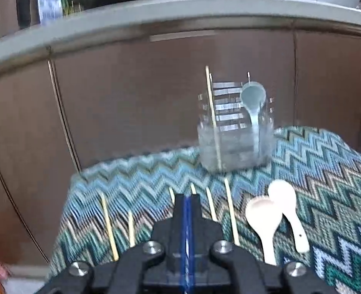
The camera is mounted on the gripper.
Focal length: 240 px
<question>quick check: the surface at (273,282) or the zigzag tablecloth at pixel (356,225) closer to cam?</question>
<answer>the surface at (273,282)</answer>
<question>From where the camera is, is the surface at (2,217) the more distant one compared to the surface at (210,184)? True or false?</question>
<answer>true</answer>
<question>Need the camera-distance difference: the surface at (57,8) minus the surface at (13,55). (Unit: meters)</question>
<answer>0.197m</answer>
